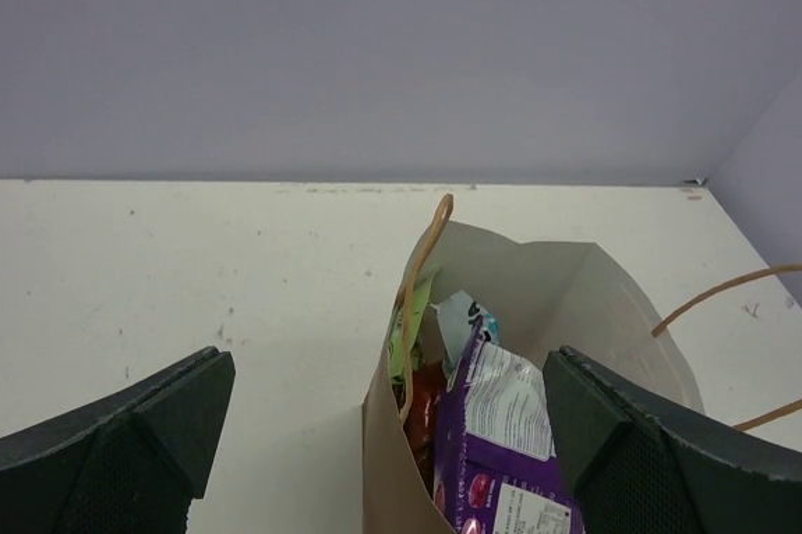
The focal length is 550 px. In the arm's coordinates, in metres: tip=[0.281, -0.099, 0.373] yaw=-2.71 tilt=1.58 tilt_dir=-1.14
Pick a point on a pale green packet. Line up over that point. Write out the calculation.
Pale green packet: pixel (423, 290)
Spot straight below the gripper: below the image
Error right in the image ≈ 0.042 m
Error up in the image ≈ 0.151 m
Image right, in the arm's axes = (cos(yaw), sin(yaw)) = (cos(-2.71), sin(-2.71)) = (-0.908, -0.418)
Image up, in the arm's axes = (-sin(yaw), cos(yaw)) = (0.418, -0.908)
Move = error right × image right + error up × image up = 0.042 × (-0.908, -0.418) + 0.151 × (0.418, -0.908) = (0.025, -0.155) m
New position = tip + move = (0.281, -0.099) + (0.025, -0.155) = (0.306, -0.254) m
Distance to move = √(0.025² + (-0.155)²) = 0.157 m
Lined up before the move (within 0.02 m)? 0.157 ≥ 0.02, so no
